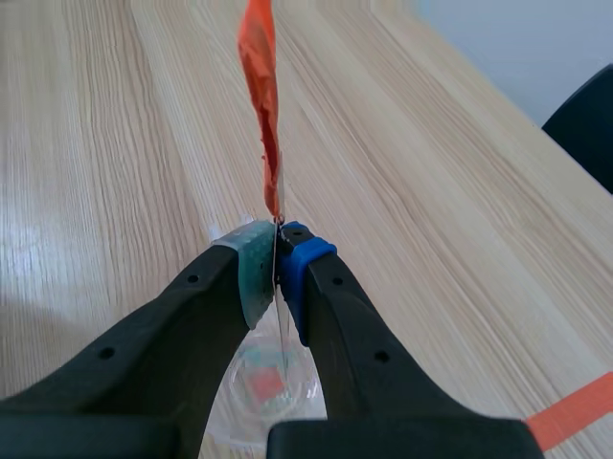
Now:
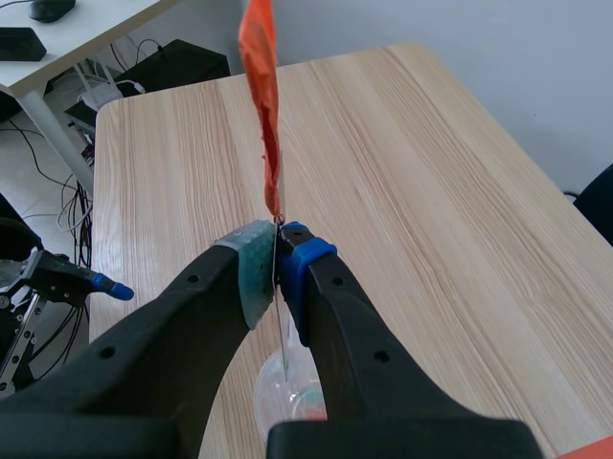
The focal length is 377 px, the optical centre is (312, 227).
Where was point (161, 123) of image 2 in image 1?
[47, 35]
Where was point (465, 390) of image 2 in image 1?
[451, 333]
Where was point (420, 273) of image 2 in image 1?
[386, 201]
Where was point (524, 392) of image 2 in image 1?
[517, 329]
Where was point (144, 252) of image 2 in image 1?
[16, 187]
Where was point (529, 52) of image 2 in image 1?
out of view
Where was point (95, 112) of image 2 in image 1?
out of view
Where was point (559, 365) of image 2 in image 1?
[551, 296]
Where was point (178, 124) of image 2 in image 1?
[72, 38]
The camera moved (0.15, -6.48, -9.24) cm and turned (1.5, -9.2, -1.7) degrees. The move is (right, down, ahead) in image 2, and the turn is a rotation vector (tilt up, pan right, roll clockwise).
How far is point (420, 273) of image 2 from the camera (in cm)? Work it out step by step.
Same point in image 1: (386, 201)
Lens distortion: small
Without the rotation = (386, 201) rotated by (-1.5, 9.2, 1.7) degrees = (452, 213)
Disparity in y = 213 - 273 = -60 px
Pixels from centre = 213 - 227 = -14 px
Depth = (focal length * move down - pixels from centre * move ahead) / disparity = (377 * (-6.48) - (-14) * (-9.24)) / (-60) = (-2442.96 - 129.36) / (-60) = -2572.32 / (-60) = 42.9 cm
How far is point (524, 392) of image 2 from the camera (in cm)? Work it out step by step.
Same point in image 1: (517, 329)
Lens distortion: small
Without the rotation = (517, 329) rotated by (-1.5, 9.2, 1.7) degrees = (602, 359)
Disparity in x = 602 - 524 = 78 px
Pixels from centre = 602 - 312 = 290 px
Depth = (focal length * move right - pixels from centre * move ahead) / disparity = (377 * 0.15 - 290 * (-9.24)) / 78 = (56.55 - (-2679.6)) / 78 = 2736.15 / 78 = 35.1 cm
